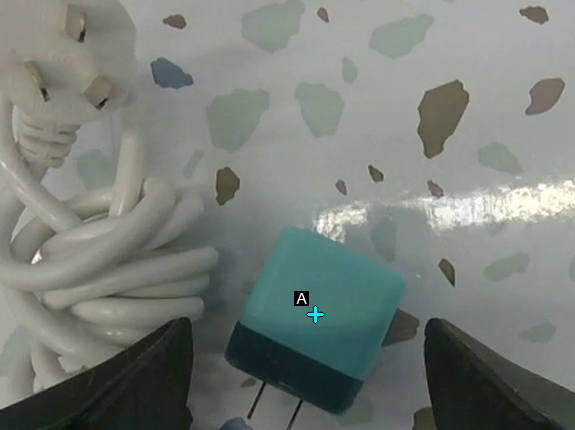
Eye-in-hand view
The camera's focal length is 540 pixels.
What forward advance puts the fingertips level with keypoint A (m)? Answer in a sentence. Looking down the gripper's axis, the fingertips are behind keypoint A by 0.006 m.
